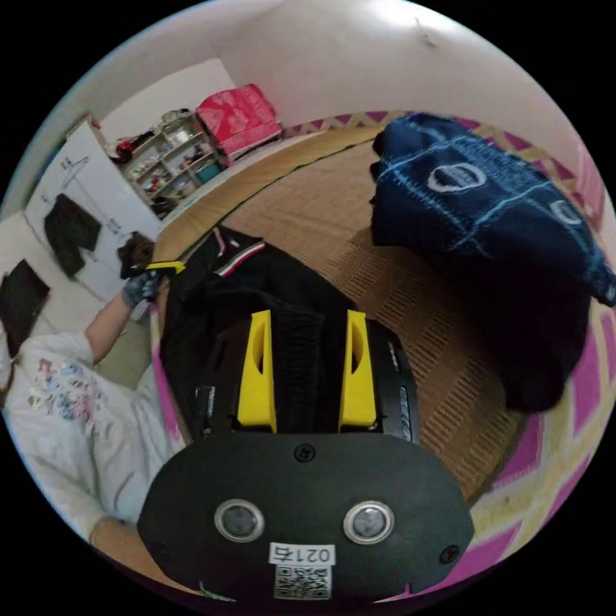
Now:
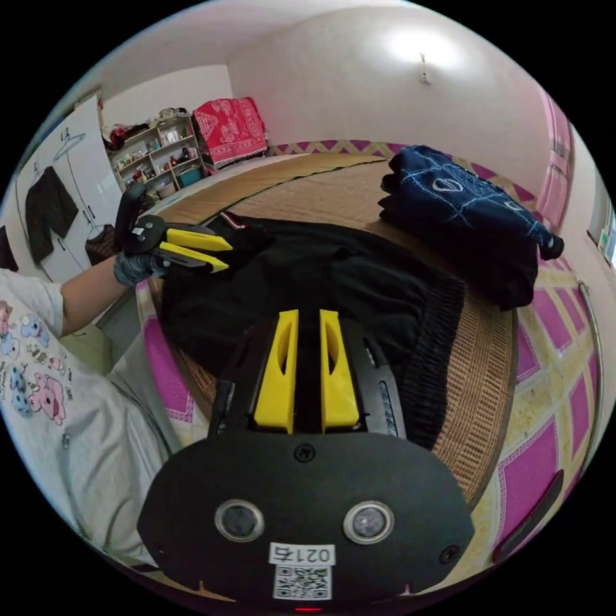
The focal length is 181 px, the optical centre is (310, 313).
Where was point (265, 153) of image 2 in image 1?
[281, 136]
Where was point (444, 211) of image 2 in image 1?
[445, 233]
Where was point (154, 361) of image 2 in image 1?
[158, 390]
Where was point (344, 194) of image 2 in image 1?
[343, 186]
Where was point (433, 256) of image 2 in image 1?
[437, 284]
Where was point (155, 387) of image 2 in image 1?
[159, 413]
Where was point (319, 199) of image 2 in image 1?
[313, 198]
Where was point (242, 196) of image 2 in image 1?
[241, 198]
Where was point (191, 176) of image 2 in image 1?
[209, 171]
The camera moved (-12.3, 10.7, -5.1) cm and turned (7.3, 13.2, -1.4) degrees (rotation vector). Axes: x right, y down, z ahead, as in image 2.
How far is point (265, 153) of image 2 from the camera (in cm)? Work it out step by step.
In image 1: (281, 136)
Lens distortion: too large to triangulate
Depth by eye ≈ 199.0 cm
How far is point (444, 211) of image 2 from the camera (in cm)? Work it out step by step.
In image 1: (445, 233)
Lens distortion: too large to triangulate
Depth by eye ≈ 21.2 cm
